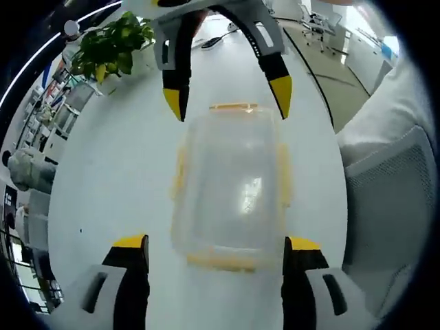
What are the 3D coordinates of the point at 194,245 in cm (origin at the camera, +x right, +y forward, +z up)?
(-3.7, 19.0, -11.1)

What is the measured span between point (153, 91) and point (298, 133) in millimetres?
406

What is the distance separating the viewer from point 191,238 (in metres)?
0.194

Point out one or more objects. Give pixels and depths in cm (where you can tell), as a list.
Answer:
- clear plastic food container (233, 189)
- white table (103, 179): 28.7 cm

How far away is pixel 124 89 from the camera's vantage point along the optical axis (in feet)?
1.492

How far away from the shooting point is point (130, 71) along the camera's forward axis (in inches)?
13.99

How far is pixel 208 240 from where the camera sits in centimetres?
18.9

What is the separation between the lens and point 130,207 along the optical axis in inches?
9.29

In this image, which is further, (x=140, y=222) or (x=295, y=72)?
(x=295, y=72)

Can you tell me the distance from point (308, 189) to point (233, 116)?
0.588 ft

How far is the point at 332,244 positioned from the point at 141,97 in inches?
23.02

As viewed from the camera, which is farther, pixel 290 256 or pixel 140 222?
pixel 140 222

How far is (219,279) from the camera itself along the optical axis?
0.537ft

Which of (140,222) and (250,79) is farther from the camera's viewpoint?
(250,79)

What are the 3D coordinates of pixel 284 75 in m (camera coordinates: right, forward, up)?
(0.056, 0.097, 0.082)

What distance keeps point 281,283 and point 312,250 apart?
0.132 m

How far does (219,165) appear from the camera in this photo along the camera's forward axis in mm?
226

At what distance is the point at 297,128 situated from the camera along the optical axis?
219 mm
